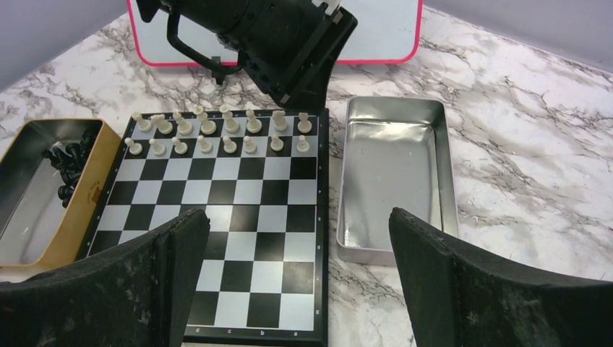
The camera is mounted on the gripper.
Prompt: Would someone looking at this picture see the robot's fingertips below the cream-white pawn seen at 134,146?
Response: Yep.

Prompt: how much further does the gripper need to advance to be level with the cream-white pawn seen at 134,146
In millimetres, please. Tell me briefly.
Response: 213 millimetres ahead.

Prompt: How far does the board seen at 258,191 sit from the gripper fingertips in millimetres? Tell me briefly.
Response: Looks like 225 millimetres.

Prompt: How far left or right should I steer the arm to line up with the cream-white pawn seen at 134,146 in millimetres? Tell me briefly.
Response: Roughly 223 millimetres left for the cream-white pawn seen at 134,146.

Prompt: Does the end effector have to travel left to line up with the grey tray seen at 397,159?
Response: nope

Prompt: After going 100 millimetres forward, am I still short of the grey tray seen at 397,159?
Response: yep

